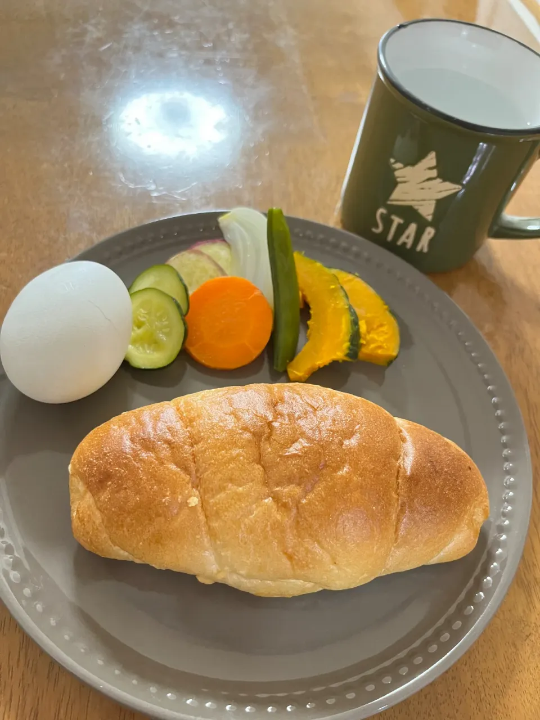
Operator: Which one is more distant from the lens: the bread roll or the cucumber slice seen at [154, 329]?
Robot: the cucumber slice
Operator: Which one is more distant from the lens: the surface at [211, 518] or the kabocha squash slice seen at [324, 319]?
Robot: the kabocha squash slice seen at [324, 319]
Operator: Which one is more distant from the lens: the surface at [319, 442] or the carrot slice seen at [228, 323]?
Robot: the carrot slice seen at [228, 323]
